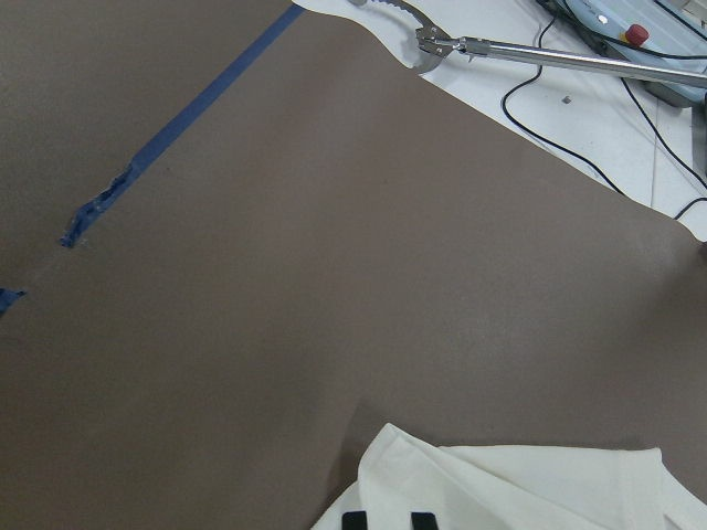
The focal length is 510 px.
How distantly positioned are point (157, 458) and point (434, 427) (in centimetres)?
12.9

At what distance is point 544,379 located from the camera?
11.51 inches

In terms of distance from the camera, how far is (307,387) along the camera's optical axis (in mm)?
245

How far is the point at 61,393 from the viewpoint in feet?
0.69

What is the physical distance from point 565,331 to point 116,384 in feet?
0.82

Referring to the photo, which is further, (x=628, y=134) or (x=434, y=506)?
(x=628, y=134)

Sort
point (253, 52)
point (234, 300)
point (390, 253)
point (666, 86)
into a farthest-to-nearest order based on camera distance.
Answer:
1. point (666, 86)
2. point (253, 52)
3. point (390, 253)
4. point (234, 300)

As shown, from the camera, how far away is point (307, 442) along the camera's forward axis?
233 mm

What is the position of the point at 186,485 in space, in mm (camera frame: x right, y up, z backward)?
(-68, -88, -209)

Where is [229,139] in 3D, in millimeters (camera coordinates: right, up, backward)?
(-74, 76, -303)

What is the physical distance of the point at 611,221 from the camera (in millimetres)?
382

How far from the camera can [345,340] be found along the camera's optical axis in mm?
264

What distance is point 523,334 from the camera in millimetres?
303

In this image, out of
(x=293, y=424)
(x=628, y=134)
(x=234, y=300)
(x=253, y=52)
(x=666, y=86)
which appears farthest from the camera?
(x=666, y=86)

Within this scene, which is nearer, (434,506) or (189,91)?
(434,506)

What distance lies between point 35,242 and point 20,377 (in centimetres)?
6.5

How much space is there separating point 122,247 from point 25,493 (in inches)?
4.37

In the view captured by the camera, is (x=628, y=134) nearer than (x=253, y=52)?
No

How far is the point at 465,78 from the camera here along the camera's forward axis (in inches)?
23.34

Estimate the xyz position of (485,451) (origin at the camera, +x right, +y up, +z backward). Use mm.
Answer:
(66, -92, -258)

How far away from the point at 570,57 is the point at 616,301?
15.65 inches

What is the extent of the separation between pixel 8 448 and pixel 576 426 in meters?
0.27

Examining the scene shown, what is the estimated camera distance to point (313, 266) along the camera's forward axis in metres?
0.28
